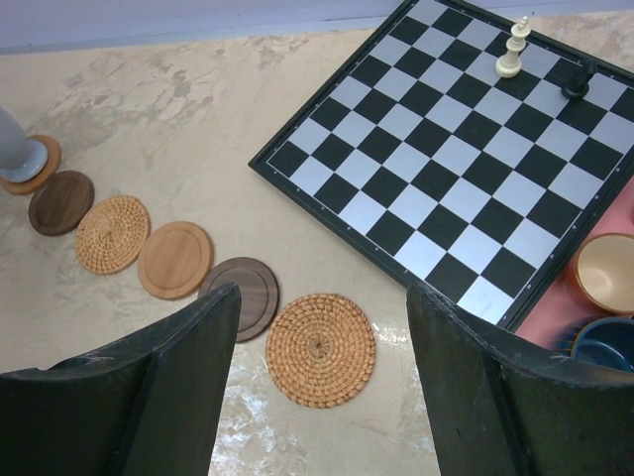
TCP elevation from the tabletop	24 centimeters
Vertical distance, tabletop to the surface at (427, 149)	2 centimeters
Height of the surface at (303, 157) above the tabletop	2 centimeters
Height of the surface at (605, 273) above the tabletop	6 centimeters
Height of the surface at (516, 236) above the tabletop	2 centimeters
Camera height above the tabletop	38 centimeters
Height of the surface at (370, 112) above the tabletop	2 centimeters
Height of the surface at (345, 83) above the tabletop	2 centimeters
